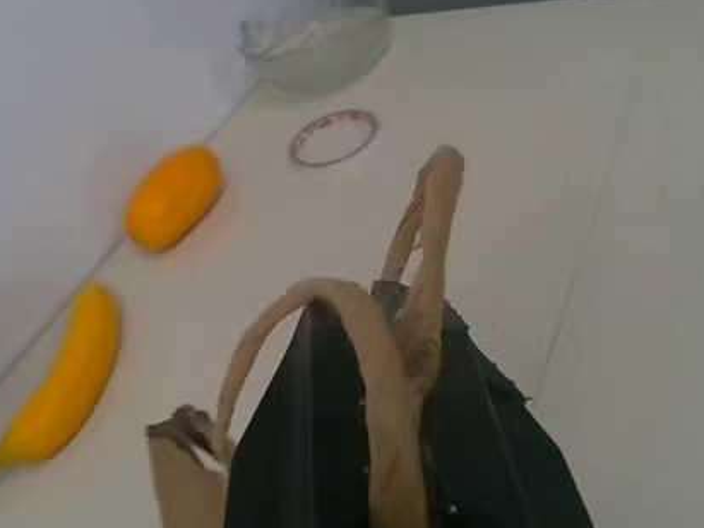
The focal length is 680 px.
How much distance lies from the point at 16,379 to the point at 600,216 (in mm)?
463

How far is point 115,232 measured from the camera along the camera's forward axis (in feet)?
2.10

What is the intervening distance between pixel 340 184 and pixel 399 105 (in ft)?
0.38

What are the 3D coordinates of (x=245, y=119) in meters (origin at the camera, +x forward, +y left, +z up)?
(0.738, 0.115, 0.158)

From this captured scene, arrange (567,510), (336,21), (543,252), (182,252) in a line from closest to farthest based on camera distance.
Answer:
(567,510) → (543,252) → (182,252) → (336,21)

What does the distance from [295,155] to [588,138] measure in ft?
0.86

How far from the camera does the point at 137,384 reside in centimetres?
49.1

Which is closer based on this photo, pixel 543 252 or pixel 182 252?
pixel 543 252

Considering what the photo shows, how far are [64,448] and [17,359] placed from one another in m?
0.13

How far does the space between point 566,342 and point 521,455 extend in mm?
345

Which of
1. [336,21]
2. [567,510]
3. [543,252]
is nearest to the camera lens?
[567,510]

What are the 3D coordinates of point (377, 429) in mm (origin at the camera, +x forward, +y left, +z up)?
(66, -2, -16)

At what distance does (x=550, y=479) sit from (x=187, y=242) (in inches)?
22.32

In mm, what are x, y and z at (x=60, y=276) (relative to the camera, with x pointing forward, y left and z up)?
(593, 256, -11)

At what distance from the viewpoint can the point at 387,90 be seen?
673mm

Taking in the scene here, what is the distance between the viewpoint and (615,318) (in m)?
0.39

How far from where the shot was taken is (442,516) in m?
0.06

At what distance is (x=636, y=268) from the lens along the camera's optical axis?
413 mm

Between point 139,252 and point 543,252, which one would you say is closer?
point 543,252

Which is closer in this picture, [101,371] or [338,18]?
[101,371]

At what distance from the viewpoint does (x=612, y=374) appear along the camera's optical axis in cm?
36.8

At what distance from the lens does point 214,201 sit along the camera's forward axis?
637 millimetres

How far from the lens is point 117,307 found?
1.866 feet
